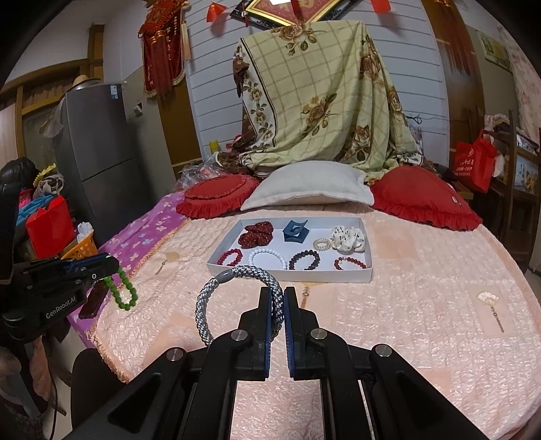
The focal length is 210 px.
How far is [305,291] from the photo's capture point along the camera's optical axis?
1.194 feet

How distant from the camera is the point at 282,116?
106.2 centimetres

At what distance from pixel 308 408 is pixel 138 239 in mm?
779

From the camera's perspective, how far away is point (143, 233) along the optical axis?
2.400 feet

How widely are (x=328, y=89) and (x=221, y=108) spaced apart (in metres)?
0.75

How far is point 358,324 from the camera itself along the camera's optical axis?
0.28 m

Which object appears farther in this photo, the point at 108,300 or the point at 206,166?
the point at 206,166

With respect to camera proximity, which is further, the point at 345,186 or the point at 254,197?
the point at 254,197

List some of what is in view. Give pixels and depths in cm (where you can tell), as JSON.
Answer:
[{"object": "silver braided bracelet", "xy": [216, 290]}, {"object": "grey fridge", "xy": [101, 162], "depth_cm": 102.4}]

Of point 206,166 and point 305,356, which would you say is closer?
point 305,356

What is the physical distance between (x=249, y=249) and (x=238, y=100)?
3.854 ft

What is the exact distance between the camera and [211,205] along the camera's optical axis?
0.71m

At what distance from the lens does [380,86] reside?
29.74 inches

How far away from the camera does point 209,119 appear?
4.209ft

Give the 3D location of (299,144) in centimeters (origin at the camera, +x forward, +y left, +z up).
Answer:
(105.6, -14.9, 52.4)

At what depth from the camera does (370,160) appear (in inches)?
39.12

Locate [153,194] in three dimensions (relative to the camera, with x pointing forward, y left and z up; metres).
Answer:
(1.792, 1.178, 0.456)

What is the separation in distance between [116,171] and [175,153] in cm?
51.7
